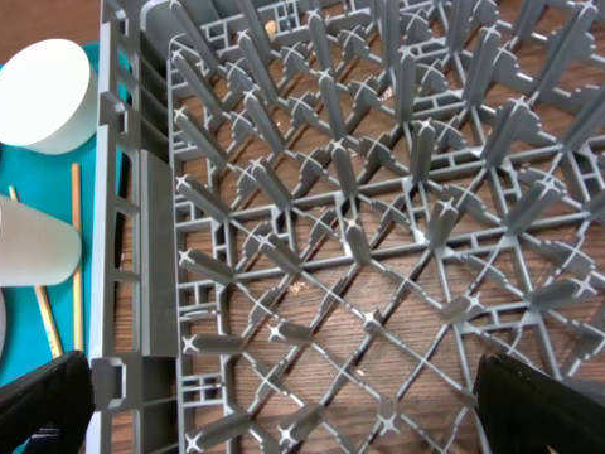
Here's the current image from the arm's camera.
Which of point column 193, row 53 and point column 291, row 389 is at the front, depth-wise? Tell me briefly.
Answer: It looks like point column 291, row 389 is nearer.
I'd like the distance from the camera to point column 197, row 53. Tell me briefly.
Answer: Depth: 0.391 meters.
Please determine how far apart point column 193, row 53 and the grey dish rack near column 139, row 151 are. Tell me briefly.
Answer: It's about 0.134 meters.
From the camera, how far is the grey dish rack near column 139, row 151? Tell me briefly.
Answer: 0.318 meters or so.
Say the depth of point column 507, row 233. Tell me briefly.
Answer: That's 0.286 meters.
